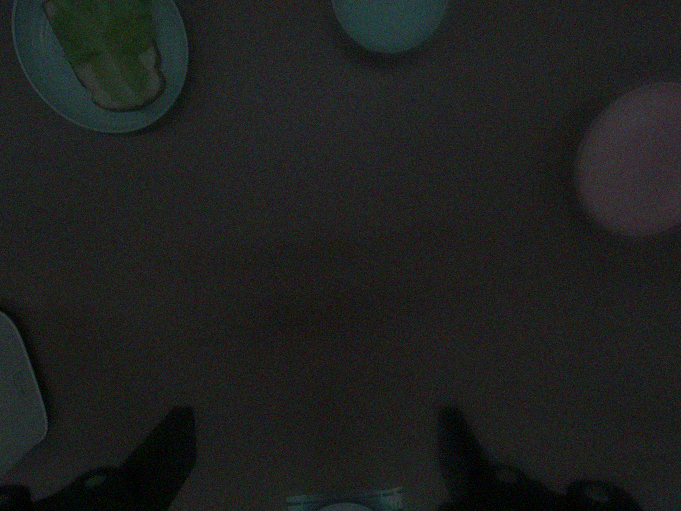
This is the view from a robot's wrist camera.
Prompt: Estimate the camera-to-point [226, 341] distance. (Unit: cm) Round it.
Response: 61

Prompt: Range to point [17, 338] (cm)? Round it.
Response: 58

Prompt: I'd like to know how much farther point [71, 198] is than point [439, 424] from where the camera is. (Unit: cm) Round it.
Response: 40

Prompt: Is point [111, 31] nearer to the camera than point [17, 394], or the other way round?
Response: point [111, 31]

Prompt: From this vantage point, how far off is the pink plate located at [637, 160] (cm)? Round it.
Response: 56

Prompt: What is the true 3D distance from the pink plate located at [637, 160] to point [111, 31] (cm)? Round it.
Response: 69

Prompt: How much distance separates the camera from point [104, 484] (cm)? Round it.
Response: 10

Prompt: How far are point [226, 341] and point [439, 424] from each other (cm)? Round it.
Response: 51

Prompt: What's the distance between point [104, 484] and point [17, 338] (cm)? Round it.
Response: 63

